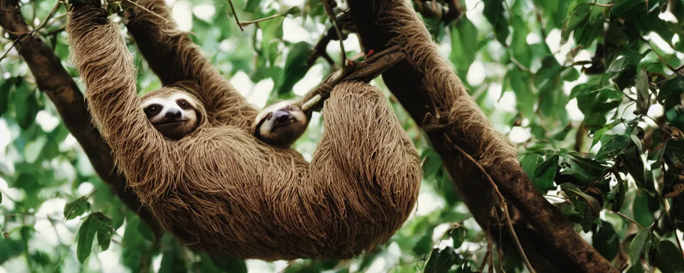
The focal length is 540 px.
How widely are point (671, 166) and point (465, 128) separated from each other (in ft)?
4.88

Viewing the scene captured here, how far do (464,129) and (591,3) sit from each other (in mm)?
1315

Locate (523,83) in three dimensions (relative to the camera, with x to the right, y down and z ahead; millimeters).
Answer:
(1730, -501, 5129)

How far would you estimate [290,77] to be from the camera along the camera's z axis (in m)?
4.69

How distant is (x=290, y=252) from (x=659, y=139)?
286 cm

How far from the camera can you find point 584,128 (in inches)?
188

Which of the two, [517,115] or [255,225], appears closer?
[255,225]

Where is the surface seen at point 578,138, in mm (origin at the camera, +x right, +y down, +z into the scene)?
(2152, 22, 4898)

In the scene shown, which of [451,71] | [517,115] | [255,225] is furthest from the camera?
[517,115]

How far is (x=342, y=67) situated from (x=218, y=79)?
66.6 inches

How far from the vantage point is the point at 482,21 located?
6250 mm

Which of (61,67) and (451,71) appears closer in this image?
(61,67)

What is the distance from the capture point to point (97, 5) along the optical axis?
3879mm

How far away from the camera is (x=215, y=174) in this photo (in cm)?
378

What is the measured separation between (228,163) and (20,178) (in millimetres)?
2529

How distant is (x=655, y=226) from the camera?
351 cm

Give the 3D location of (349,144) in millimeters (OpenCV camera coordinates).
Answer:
(50, 57, 3705)

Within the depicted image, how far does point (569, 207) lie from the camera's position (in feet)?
12.9

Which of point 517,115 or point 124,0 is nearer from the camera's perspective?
point 124,0

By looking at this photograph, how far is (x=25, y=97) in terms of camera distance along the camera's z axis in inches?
179

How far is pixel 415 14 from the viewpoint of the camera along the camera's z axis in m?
4.48

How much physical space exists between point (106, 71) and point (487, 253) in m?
3.09

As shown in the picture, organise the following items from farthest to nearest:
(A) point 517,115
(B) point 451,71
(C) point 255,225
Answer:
1. (A) point 517,115
2. (B) point 451,71
3. (C) point 255,225
